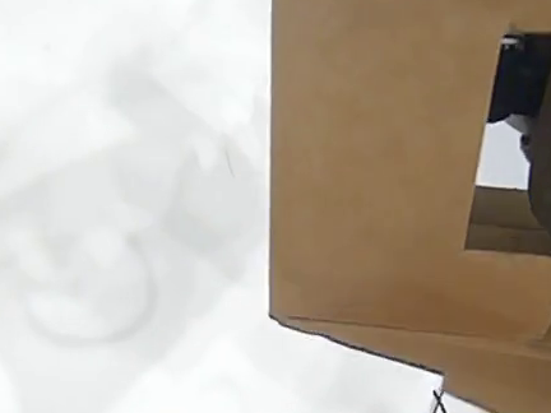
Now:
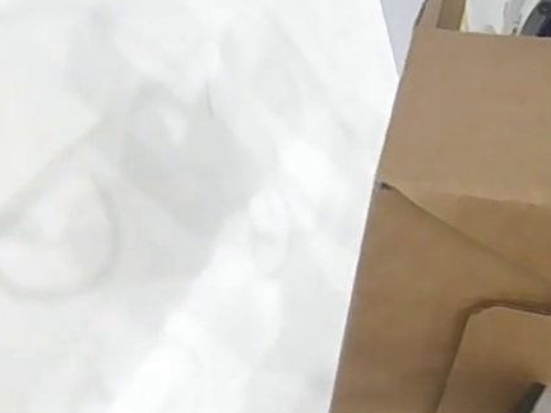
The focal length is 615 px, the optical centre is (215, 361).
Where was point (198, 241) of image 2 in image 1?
[237, 281]
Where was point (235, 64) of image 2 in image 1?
[260, 110]
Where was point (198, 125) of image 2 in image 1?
[227, 171]
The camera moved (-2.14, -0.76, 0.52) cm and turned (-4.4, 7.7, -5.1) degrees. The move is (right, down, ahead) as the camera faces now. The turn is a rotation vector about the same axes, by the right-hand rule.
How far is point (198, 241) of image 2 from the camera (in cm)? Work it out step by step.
Same point in image 1: (237, 281)
Lens distortion: small
Without the rotation = (237, 281) rotated by (4.4, -7.7, 5.1) degrees = (163, 231)
Shift in x = 163 - 198 = -35 px
Pixels from centre = 163 - 215 = -52 px
Depth = (focal length × move right - pixels from centre × move ahead) / shift = (615 × (-2.14) - (-52) × 0.52) / (-35) = (-1316.1 - (-27.04)) / (-35) = -1289.06 / (-35) = 36.8 cm
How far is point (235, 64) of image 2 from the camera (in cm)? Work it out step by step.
Same point in image 1: (260, 110)
Lens distortion: small
Without the rotation = (260, 110) rotated by (4.4, -7.7, 5.1) degrees = (202, 55)
Shift in x = 202 - 235 = -33 px
Pixels from centre = 202 - 215 = -13 px
Depth = (focal length × move right - pixels from centre × move ahead) / shift = (615 × (-2.14) - (-13) × 0.52) / (-33) = (-1316.1 - (-6.76)) / (-33) = -1309.34 / (-33) = 39.7 cm
